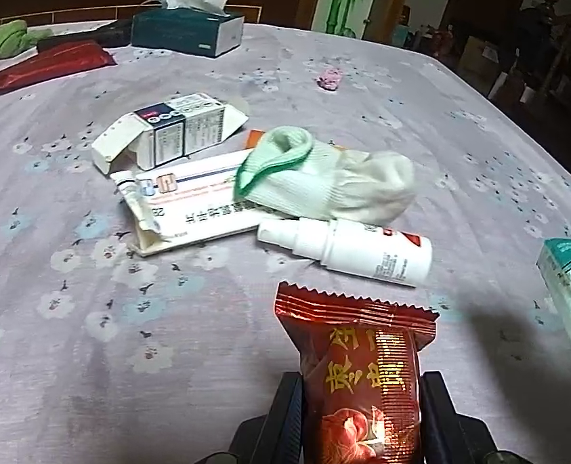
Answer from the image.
Q: Which has more distance from the camera: the flat medicine box at 189,212 or pixel 116,83? Answer in a sentence.
A: It would be pixel 116,83.
Q: Is there a red snack wrapper in view? (Y/N)
A: Y
